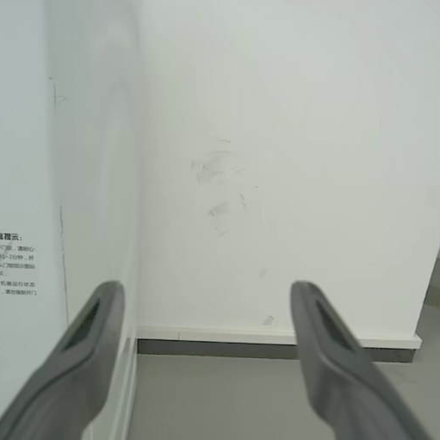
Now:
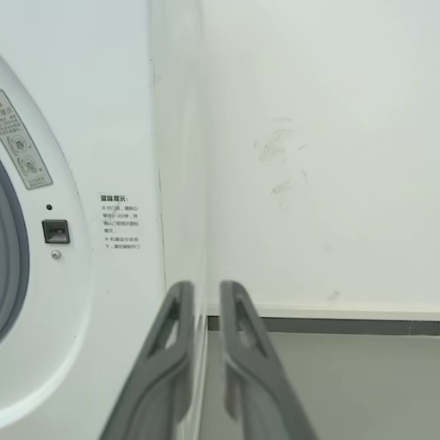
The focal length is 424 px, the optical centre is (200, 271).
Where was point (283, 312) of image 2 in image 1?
[218, 336]
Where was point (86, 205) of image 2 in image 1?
out of view
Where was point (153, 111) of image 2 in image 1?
[52, 139]
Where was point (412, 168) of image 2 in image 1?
[346, 197]
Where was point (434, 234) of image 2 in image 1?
[366, 263]
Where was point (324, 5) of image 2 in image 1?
[266, 28]
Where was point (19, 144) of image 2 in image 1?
out of view
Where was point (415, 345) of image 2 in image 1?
hidden
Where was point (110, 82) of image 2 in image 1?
out of view
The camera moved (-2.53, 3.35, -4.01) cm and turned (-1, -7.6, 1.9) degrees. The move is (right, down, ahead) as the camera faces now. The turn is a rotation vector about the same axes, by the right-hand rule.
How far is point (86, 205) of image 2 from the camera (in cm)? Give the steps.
Same point in image 1: out of view, so can't triangulate
Depth ≈ 34.7 cm
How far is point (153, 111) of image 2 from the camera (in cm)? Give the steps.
Same point in image 1: (52, 139)
Lens distortion: small
Without the rotation = (52, 139) rotated by (1, 7.6, -1.9) degrees = (108, 140)
Disparity in x = 108 - 153 = -45 px
Pixels from centre = 108 - 200 = -92 px
Depth = (focal length × move right - pixels from centre × move ahead) / disparity = (424 × (-2.53) - (-92) × (-4.01)) / (-45) = (-1072.72 - 368.92) / (-45) = -1441.64 / (-45) = 32.0 cm
